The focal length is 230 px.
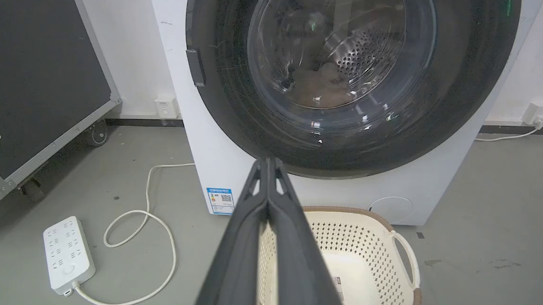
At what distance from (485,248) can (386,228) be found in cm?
36.2

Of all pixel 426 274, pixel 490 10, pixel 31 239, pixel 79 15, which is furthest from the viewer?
pixel 79 15

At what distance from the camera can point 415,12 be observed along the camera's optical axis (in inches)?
14.08

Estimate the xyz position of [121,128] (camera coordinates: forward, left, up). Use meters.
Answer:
(1.216, 0.803, 0.127)

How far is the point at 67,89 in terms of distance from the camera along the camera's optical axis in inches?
33.07

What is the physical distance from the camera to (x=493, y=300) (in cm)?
49.8

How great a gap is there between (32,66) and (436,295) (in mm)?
1329

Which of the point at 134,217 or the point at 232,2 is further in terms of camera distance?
the point at 134,217

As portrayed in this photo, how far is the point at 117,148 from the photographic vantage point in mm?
1063

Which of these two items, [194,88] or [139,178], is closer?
[194,88]

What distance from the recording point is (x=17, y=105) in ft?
2.196

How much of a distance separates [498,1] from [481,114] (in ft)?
0.703

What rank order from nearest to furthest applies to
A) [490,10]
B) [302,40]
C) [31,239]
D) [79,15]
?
[490,10]
[302,40]
[31,239]
[79,15]

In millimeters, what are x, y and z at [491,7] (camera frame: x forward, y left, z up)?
(290, -300, 198)

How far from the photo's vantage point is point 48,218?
2.458 ft

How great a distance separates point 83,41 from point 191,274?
0.998 m

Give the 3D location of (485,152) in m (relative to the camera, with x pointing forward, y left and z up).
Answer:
(0.914, -0.881, 0.000)

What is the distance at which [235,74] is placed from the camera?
0.418 metres

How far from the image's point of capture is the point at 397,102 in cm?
42.8

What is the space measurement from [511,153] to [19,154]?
179.3 centimetres

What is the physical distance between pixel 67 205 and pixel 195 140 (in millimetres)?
646

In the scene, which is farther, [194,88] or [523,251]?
[523,251]

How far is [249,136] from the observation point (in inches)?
18.38
